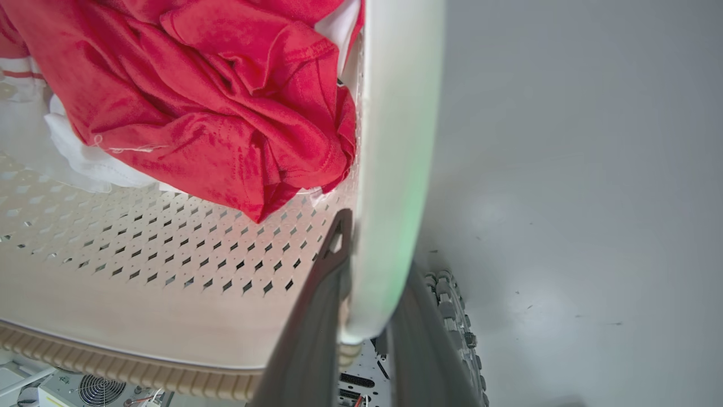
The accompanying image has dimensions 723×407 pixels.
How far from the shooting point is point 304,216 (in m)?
0.217

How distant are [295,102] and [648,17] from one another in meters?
0.393

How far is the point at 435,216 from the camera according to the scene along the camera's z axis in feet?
1.405

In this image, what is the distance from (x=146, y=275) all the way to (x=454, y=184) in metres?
0.359

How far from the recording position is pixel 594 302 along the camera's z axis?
1.365ft

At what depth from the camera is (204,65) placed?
160mm

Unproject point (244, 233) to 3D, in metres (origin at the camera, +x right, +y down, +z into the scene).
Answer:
(-0.087, 0.025, 0.210)

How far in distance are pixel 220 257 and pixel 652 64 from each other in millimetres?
483

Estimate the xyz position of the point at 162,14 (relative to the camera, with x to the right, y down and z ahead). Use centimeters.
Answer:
(-11.0, -10.4, 15.1)

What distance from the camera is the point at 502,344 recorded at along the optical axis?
0.500m

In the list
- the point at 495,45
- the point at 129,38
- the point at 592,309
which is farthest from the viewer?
the point at 592,309

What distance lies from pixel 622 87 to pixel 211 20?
0.418 m

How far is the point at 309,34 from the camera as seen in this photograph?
0.160 metres

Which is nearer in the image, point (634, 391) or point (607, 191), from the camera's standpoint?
point (607, 191)

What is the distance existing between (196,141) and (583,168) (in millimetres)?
425

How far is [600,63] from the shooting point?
11.90 inches

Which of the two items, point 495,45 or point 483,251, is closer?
point 495,45

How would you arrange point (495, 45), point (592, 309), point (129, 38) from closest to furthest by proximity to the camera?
1. point (129, 38)
2. point (495, 45)
3. point (592, 309)

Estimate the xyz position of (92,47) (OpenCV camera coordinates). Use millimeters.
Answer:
(-151, -87, 150)

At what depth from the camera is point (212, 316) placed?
16.1 centimetres

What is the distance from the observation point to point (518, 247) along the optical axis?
1.349 ft

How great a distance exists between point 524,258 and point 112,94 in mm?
494

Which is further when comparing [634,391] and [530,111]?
[634,391]
